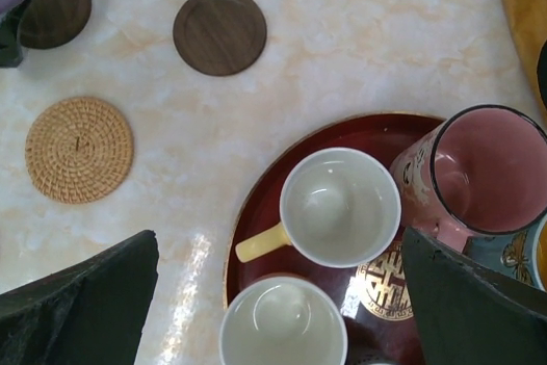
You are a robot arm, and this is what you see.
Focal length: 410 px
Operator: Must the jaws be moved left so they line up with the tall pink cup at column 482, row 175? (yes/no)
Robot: No
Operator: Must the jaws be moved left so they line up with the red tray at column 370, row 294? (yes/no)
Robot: No
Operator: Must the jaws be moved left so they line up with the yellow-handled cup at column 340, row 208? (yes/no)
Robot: No
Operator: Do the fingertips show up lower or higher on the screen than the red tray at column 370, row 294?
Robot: The fingertips are higher in the photo.
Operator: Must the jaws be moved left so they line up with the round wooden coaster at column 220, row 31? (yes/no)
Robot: Yes
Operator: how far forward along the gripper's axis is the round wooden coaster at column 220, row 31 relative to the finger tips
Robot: I'd say 0.284 meters.
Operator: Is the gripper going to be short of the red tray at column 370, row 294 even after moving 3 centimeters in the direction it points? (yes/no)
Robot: Yes
